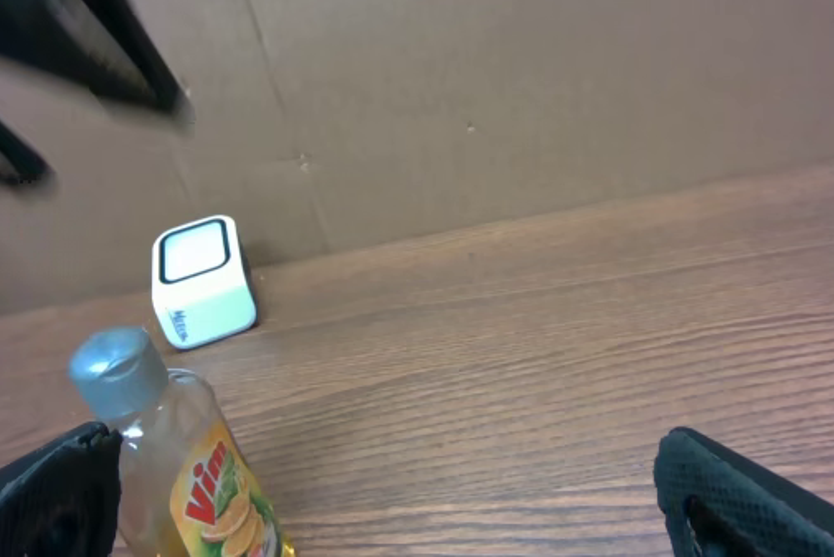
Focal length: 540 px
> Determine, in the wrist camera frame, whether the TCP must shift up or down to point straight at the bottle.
Down.
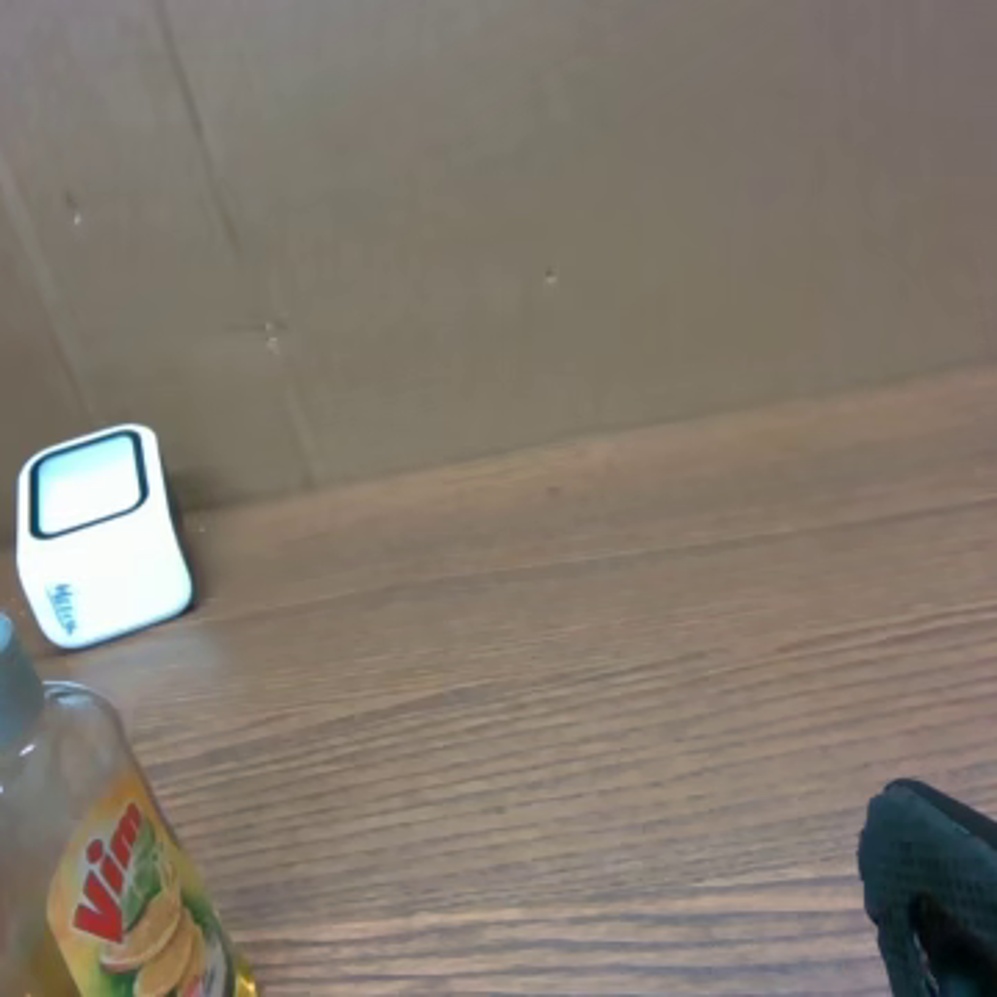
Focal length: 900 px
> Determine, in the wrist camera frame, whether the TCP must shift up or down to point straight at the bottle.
Down.
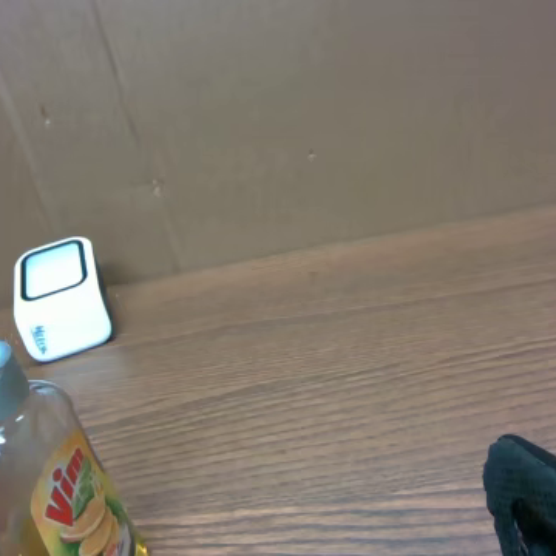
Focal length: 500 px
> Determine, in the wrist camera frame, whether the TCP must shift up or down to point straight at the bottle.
Down.
